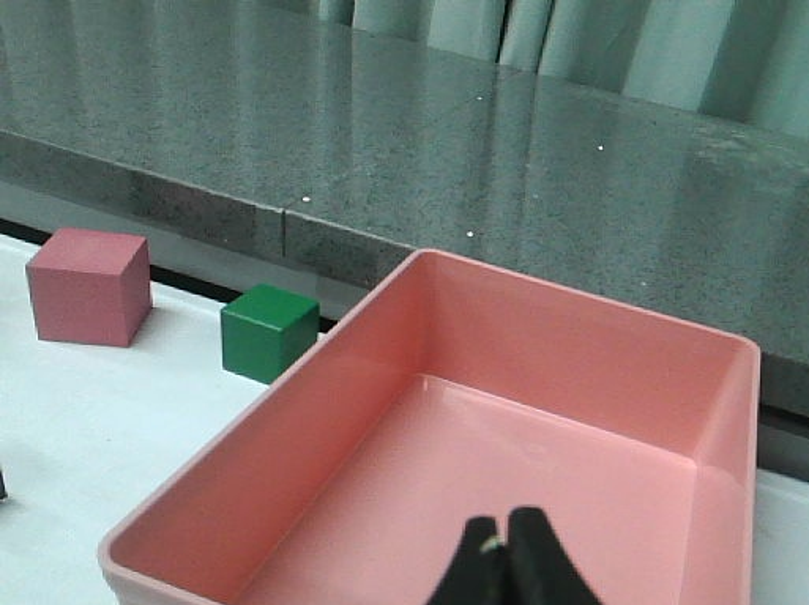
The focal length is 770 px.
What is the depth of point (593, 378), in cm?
54.0
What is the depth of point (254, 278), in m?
0.607
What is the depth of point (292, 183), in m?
0.608
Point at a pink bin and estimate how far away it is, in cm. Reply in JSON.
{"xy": [478, 389], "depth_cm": 57.1}
